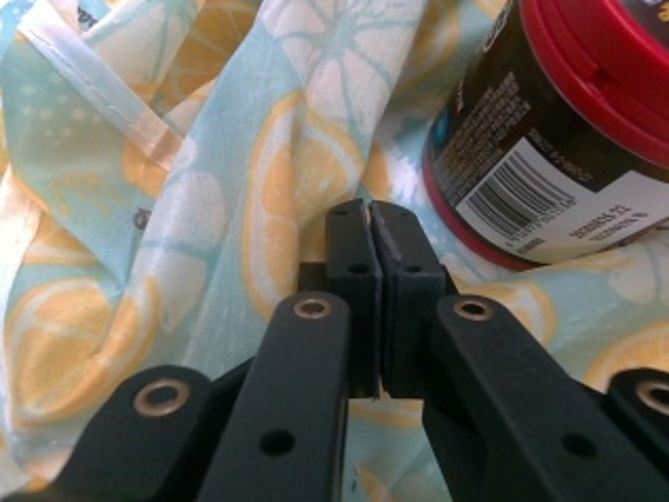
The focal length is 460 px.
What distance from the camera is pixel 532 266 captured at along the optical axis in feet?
0.401

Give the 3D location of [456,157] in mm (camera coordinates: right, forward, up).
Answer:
(32, 120, 25)

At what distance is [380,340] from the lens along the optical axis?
0.278 ft

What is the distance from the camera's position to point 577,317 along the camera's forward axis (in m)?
0.111

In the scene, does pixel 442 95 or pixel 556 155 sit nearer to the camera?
pixel 556 155

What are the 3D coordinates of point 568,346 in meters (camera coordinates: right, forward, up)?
(0.057, 0.111, -0.023)

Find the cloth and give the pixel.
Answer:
(153, 209)

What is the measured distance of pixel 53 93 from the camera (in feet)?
0.251

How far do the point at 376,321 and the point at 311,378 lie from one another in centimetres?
2.6

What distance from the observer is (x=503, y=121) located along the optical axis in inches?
3.92

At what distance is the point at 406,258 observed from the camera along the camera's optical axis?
0.280 feet

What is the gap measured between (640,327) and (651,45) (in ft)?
0.249

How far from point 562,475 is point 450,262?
89mm

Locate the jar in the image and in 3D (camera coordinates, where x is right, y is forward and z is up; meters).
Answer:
(617,125), at (0.050, 0.080, 0.022)

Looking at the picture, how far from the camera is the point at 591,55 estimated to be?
7.7cm

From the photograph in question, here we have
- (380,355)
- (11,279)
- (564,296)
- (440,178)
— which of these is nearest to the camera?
(11,279)

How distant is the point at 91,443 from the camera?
2.06 inches

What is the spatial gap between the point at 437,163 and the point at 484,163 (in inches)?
0.86
